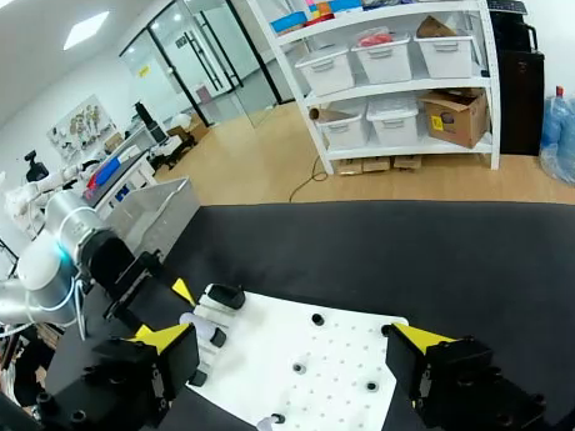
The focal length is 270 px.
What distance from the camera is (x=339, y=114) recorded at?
64.23 inches

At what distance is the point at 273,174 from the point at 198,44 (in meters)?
2.790

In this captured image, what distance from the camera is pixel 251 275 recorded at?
386mm

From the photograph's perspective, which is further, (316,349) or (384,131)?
(384,131)

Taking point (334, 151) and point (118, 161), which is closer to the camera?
point (334, 151)

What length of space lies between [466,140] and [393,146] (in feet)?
1.554

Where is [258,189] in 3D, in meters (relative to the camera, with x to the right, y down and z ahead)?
(-0.237, -0.213, 2.126)

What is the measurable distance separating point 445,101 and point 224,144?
270.1 cm

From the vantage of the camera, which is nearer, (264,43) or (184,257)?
(184,257)

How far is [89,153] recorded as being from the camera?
3.360 meters

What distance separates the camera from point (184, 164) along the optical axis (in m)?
3.442

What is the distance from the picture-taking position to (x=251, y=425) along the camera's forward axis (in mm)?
217

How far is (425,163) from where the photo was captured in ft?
5.089

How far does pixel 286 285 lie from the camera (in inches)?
13.58

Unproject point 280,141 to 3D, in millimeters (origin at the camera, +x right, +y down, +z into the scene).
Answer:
(-74, -750, 2619)

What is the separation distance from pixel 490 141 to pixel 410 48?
731 mm

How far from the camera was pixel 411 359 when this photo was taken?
0.072 meters

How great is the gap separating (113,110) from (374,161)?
4313mm

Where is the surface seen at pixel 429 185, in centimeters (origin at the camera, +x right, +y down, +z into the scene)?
(83.5, -19.1, 140.5)

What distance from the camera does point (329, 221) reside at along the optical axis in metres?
0.399

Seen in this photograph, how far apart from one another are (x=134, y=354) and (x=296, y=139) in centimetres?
259.1

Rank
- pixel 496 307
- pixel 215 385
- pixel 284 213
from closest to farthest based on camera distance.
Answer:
pixel 496 307 < pixel 215 385 < pixel 284 213

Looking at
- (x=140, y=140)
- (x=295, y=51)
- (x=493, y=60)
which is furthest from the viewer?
(x=140, y=140)
